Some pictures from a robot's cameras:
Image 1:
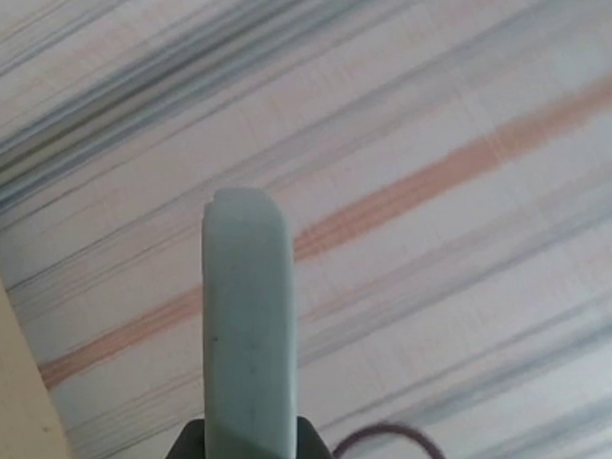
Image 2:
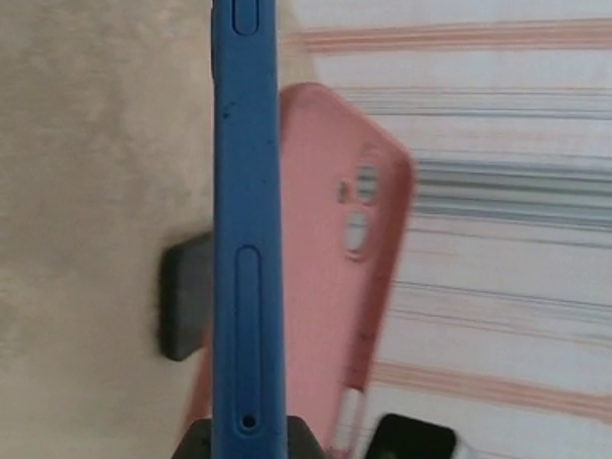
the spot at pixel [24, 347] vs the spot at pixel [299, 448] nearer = The spot at pixel [299, 448].
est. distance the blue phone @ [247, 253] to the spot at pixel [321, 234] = 13.2 cm.
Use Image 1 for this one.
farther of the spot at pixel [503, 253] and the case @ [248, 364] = The spot at pixel [503, 253].
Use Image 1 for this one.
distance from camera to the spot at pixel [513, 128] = 71.6 cm.
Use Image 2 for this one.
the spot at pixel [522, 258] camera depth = 81.7 cm.
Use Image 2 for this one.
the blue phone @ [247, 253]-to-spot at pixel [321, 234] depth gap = 13.2 cm.
